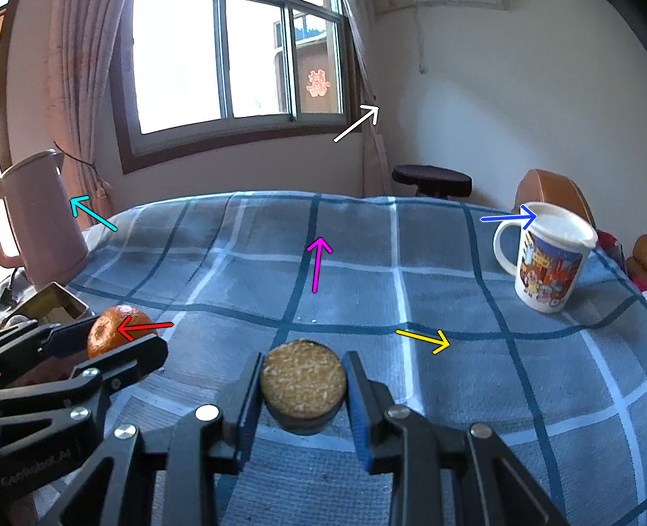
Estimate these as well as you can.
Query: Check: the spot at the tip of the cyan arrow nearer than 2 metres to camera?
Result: yes
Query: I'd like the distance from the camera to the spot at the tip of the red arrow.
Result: approximately 0.111 metres
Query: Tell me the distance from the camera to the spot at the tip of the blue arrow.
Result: approximately 0.235 metres
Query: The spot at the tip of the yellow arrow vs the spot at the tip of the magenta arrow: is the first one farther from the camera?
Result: no
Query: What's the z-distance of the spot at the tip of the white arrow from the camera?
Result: approximately 2.167 metres
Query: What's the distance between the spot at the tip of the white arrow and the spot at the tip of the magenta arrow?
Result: approximately 2.316 metres
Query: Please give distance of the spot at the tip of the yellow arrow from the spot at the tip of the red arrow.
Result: approximately 0.227 metres
